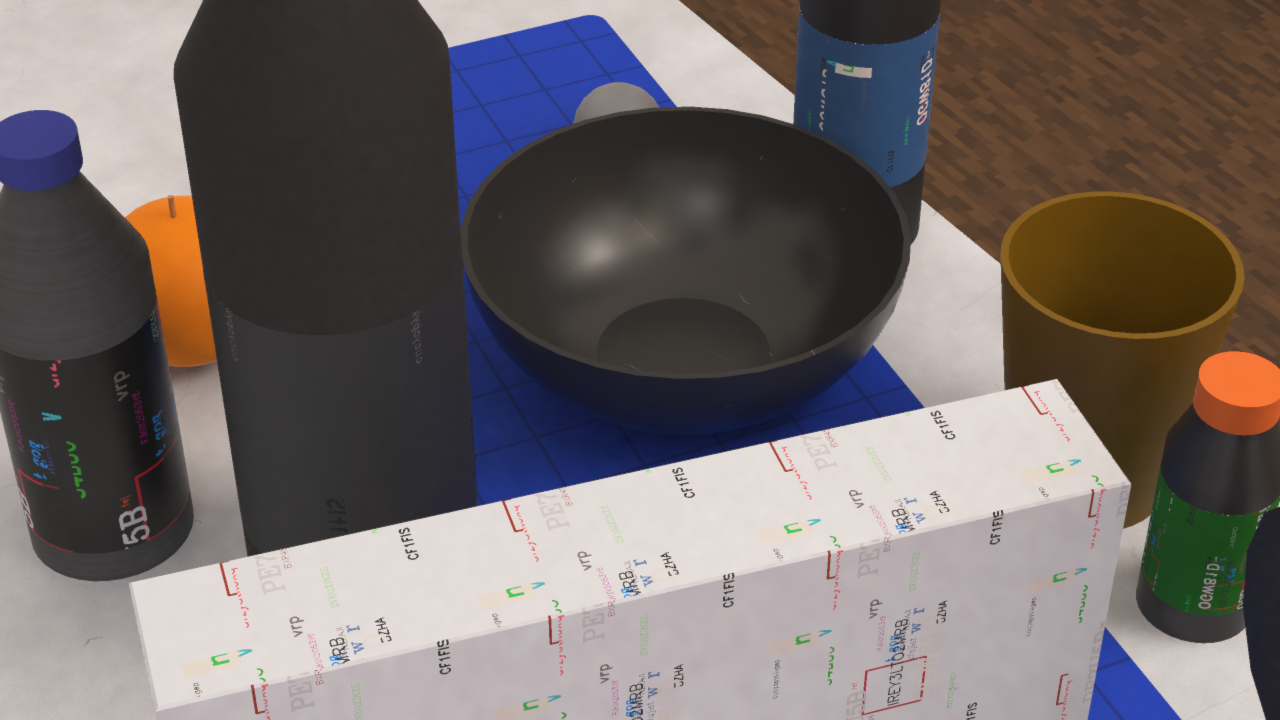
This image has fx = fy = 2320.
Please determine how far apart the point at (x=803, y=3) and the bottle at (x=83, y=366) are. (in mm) Approximately 346 millimeters.
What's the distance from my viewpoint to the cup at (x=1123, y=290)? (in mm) Close to 916 millimeters.
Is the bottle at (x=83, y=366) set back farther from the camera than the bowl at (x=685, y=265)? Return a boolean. False
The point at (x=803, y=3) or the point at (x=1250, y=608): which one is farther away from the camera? The point at (x=803, y=3), I'd say.
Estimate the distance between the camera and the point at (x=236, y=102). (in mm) I'd estimate 710 millimeters.
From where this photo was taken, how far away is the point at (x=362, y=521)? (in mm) The camera is 813 millimeters from the point at (x=362, y=521).
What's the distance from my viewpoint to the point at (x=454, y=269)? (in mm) Approximately 782 millimeters.
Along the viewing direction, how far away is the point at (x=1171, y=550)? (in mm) 844 millimeters or so.
